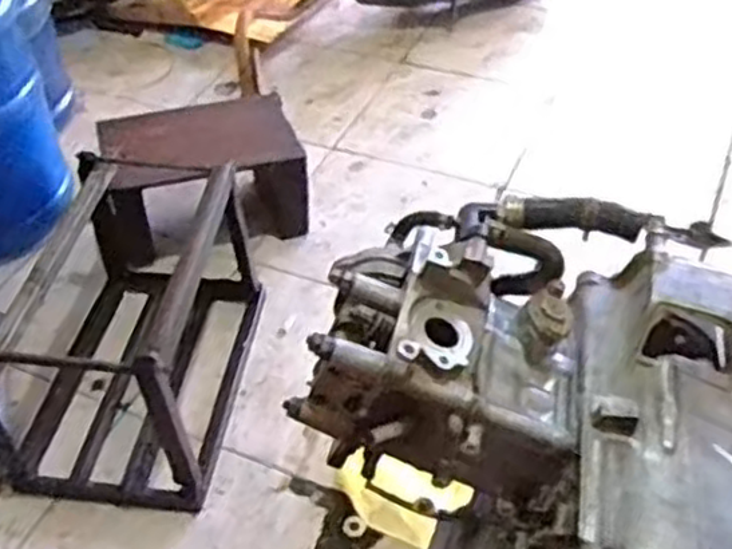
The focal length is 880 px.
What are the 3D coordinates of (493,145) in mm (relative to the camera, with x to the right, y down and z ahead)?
(224, -228, 1563)

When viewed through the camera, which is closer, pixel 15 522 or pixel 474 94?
pixel 15 522

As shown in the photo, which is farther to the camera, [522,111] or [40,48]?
[522,111]

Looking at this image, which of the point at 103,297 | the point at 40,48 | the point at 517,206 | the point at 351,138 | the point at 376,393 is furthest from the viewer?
the point at 351,138

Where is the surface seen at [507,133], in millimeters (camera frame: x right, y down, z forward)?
(254, -253, 1589)

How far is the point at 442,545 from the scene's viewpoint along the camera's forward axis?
688mm

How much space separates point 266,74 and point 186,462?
101.7 centimetres

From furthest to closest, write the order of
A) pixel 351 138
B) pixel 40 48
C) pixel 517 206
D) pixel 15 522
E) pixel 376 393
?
pixel 351 138
pixel 40 48
pixel 15 522
pixel 517 206
pixel 376 393

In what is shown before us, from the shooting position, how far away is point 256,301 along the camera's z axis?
1251mm

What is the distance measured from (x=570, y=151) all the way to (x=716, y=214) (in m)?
0.27

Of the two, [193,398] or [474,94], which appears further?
[474,94]

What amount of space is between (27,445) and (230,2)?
4.115ft

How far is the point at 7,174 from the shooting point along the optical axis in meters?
1.33

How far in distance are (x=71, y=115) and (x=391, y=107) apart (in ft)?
2.02

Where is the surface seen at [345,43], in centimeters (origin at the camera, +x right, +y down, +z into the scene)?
(-4.4, -49.8, 190.2)

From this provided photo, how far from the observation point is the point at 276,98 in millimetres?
1696

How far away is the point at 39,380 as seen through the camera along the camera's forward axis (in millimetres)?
1183

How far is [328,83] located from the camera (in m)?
1.77

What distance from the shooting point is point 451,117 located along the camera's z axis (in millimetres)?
1647

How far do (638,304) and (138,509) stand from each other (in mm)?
668

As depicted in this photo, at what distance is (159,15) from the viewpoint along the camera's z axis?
1.93 metres

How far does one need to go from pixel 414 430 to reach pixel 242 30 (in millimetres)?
1153

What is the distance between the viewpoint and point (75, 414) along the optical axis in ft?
3.66
